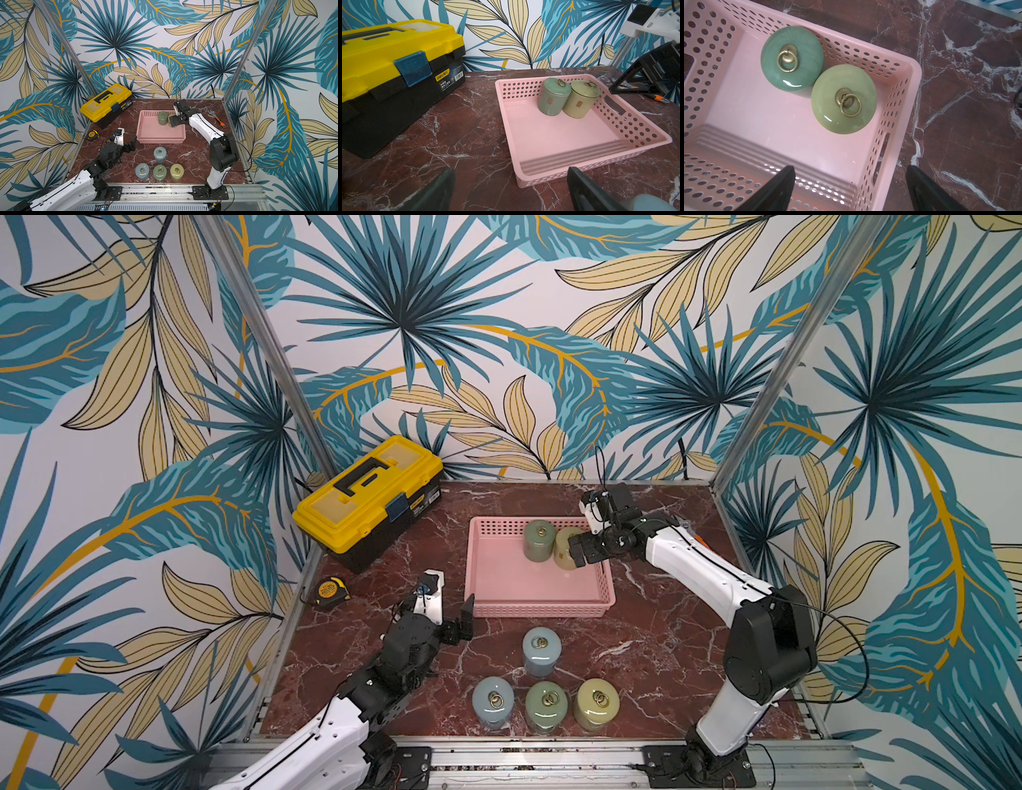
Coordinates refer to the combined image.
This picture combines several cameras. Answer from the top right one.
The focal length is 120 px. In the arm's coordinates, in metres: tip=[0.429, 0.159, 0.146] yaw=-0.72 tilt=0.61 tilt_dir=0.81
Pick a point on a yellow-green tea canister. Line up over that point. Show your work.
Yellow-green tea canister: pixel (830, 113)
Where the gripper would land: (848, 143)
Error right in the picture ~ -0.022 m
Error up in the picture ~ 0.047 m
Picture right, in the arm's axes = (cos(yaw), sin(yaw)) = (cos(-0.72), sin(-0.72)) = (0.752, -0.659)
Picture up, in the arm's axes = (-sin(yaw), cos(yaw)) = (0.659, 0.752)
Move = error right * picture right + error up * picture up = -0.022 * (0.752, -0.659) + 0.047 * (0.659, 0.752) = (0.014, 0.050) m
Goal = tip + move = (0.429, 0.159) + (0.014, 0.050) = (0.443, 0.209) m
Distance to move = sqrt(0.014**2 + 0.050**2) = 0.052 m
Lined up before the move (within 0.02 m)? 0.052 >= 0.02, so no
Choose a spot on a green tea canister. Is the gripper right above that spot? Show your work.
Green tea canister: pixel (792, 76)
Where the gripper would land: (848, 143)
Error right in the picture ~ -0.069 m
Error up in the picture ~ 0.087 m
Picture right, in the arm's axes = (cos(yaw), sin(yaw)) = (cos(-0.72), sin(-0.72)) = (0.752, -0.659)
Picture up, in the arm's axes = (-sin(yaw), cos(yaw)) = (0.659, 0.752)
Move = error right * picture right + error up * picture up = -0.069 * (0.752, -0.659) + 0.087 * (0.659, 0.752) = (0.005, 0.111) m
Goal = tip + move = (0.429, 0.159) + (0.005, 0.111) = (0.434, 0.270) m
Distance to move = sqrt(0.005**2 + 0.111**2) = 0.111 m
Lined up (within 0.02 m)? 0.111 >= 0.02, so no
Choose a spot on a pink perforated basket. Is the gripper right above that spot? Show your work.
Pink perforated basket: pixel (913, 71)
Where the gripper would land: (848, 143)
Error right in the picture ~ 0.081 m
Error up in the picture ~ 0.097 m
Picture right, in the arm's axes = (cos(yaw), sin(yaw)) = (cos(-0.72), sin(-0.72)) = (0.752, -0.659)
Picture up, in the arm's axes = (-sin(yaw), cos(yaw)) = (0.659, 0.752)
Move = error right * picture right + error up * picture up = 0.081 * (0.752, -0.659) + 0.097 * (0.659, 0.752) = (0.125, 0.020) m
Goal = tip + move = (0.429, 0.159) + (0.125, 0.020) = (0.554, 0.179) m
Distance to move = sqrt(0.125**2 + 0.020**2) = 0.127 m
Lined up (within 0.02 m)? 0.127 >= 0.02, so no
